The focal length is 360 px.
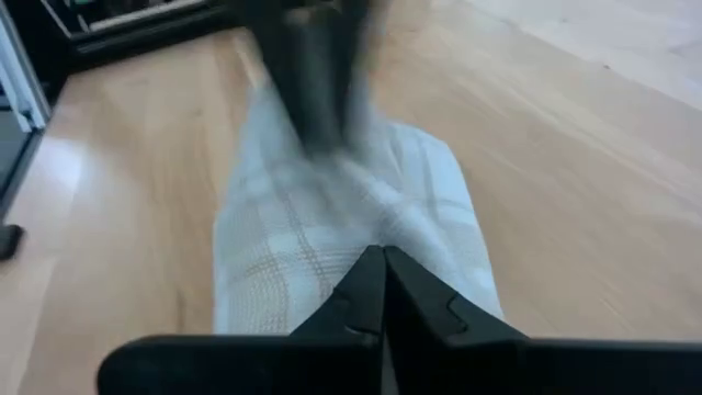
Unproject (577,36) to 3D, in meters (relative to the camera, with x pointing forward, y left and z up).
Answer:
(0.230, -0.147, 0.107)

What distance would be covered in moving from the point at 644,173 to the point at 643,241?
0.038m

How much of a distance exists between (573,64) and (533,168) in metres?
0.096

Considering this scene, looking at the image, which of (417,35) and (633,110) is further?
(417,35)

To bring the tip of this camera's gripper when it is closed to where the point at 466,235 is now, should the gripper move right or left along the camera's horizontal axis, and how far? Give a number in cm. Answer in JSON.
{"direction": "right", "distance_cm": 3.3}

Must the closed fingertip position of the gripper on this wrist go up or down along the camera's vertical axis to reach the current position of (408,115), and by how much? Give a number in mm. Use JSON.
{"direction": "up", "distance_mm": 65}

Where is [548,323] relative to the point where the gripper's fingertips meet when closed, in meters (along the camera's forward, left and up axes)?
(0.011, -0.056, -0.023)

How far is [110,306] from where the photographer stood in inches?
5.54

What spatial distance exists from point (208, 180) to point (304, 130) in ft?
0.220

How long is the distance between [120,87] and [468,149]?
0.789 feet

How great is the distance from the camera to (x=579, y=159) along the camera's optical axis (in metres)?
0.165

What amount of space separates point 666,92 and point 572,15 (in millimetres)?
96

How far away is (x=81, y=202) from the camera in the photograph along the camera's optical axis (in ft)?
0.592

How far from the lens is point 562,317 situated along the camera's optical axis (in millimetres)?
121

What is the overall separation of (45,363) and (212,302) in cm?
6.2

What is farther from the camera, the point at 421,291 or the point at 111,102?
the point at 111,102

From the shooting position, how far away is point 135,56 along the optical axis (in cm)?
28.0

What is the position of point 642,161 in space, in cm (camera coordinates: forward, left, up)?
(15.9, -13.1, 1.7)

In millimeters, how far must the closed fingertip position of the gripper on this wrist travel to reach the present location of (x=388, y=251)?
10

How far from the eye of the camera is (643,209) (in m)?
0.144

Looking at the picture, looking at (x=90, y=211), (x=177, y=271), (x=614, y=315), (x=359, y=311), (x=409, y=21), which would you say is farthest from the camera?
(x=409, y=21)

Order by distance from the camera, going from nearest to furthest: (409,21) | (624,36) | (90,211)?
(90,211) → (624,36) → (409,21)

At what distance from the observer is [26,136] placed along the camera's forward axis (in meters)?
0.225

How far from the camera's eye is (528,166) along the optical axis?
165 millimetres

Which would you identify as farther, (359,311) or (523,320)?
(523,320)

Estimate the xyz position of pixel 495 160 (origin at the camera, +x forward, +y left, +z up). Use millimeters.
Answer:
(170, -68, 19)

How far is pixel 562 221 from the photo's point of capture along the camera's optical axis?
0.475 ft
